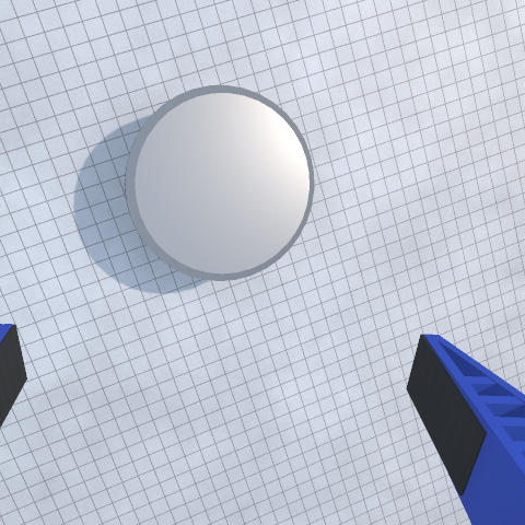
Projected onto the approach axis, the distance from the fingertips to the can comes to 12.2 cm.
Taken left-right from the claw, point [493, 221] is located 15.7 cm right.
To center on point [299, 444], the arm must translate right.
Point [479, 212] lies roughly 23.6 cm from the fingertips.
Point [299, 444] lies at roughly 26.7 cm from the camera.
